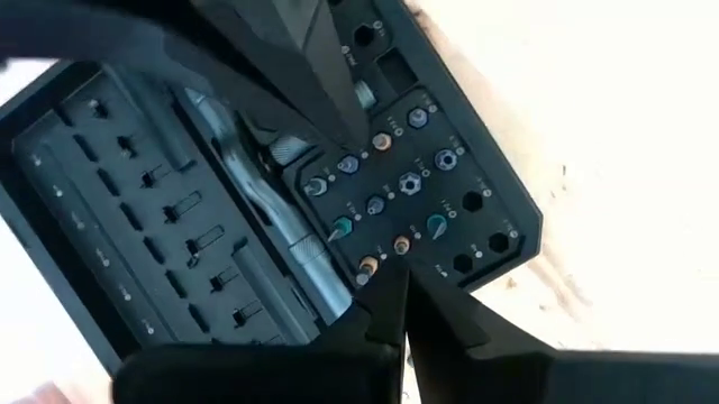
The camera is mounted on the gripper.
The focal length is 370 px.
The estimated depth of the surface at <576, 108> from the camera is 14.8 centimetres.
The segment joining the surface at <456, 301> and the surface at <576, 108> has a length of 12.0 centimetres.
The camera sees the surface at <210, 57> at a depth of 8.1 centimetres.
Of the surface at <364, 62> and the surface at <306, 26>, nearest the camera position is the surface at <306, 26>.
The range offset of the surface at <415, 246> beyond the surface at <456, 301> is 7.3 centimetres.
